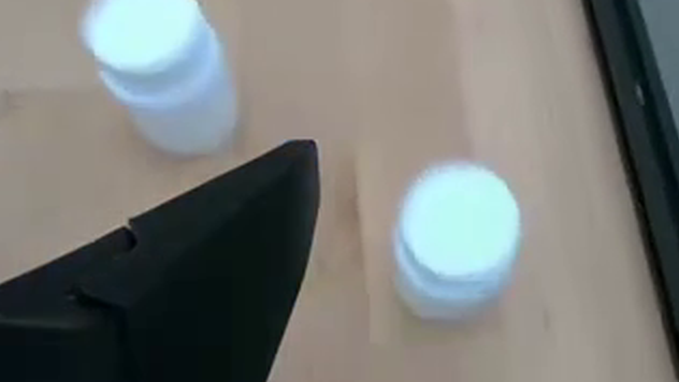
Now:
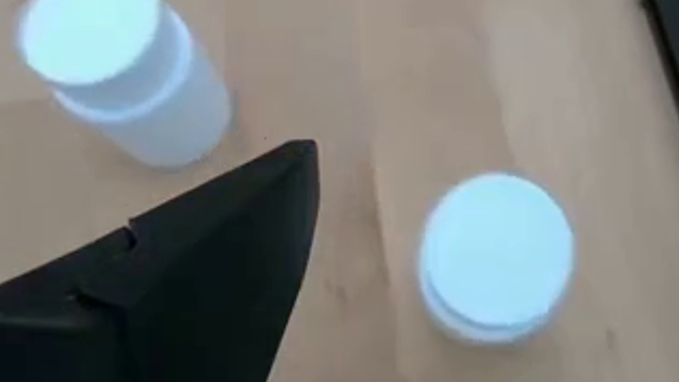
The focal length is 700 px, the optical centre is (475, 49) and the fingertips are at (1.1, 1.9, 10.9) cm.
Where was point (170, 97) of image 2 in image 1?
[198, 89]
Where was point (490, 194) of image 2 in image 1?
[457, 175]
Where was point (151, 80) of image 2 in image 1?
[184, 73]
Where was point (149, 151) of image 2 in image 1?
[169, 138]
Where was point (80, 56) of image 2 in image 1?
[132, 48]
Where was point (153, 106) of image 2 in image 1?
[183, 95]
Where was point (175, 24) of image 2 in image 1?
[206, 29]
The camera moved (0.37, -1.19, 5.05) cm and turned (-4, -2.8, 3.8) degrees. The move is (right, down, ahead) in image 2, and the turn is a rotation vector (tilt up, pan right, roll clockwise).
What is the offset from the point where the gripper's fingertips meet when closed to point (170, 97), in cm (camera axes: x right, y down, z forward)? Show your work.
Same point in image 1: (198, 89)
Lens distortion: small
Without the rotation = (198, 89) rotated by (4, 2.8, -3.8) degrees = (239, 57)
Parallax in x = 239 - 170 = 69 px
Pixels from centre = 239 - 475 = -236 px
Depth = (focal length * move right - pixels from centre * move ahead) / parallax = (700 * 0.37 - (-236) * 5.05) / 69 = (259 - (-1191.8)) / 69 = 1450.8 / 69 = 21.0 cm
Right of the camera = (x - centre x) * depth / focal length = (170 - 475) * 21.0 / 700 = -9.2 cm
Down from the camera = (y - centre y) * depth / focal length = (97 - 49) * 21.0 / 700 = 1.4 cm
From the fingertips = (right, down, depth) - fingertips = (-9.2, 1.4, 21.0) - (1.1, 1.9, 10.9) = (-10.3, -0.5, 10.1) cm
Between the fingers? no
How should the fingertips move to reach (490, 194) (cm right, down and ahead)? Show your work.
Same point in image 1: (457, 175)
Lens distortion: small
Without the rotation = (457, 175) rotated by (4, 2.8, -3.8) degrees = (498, 125)
Parallax in y = 125 - 194 = -69 px
Pixels from centre = 125 - 49 = 76 px
Depth = (focal length * move down - pixels from centre * move ahead) / parallax = (700 * (-1.19) - 76 * 5.05) / (-69) = (-833 - 383.8) / (-69) = -1216.8 / (-69) = 17.6 cm
Right of the camera = (x - centre x) * depth / focal length = (490 - 475) * 17.6 / 700 = 0.4 cm
Down from the camera = (y - centre y) * depth / focal length = (194 - 49) * 17.6 / 700 = 3.6 cm
From the fingertips = (right, down, depth) - fingertips = (0.4, 3.6, 17.6) - (1.1, 1.9, 10.9) = (-0.7, 1.7, 6.7) cm
Between the fingers? no
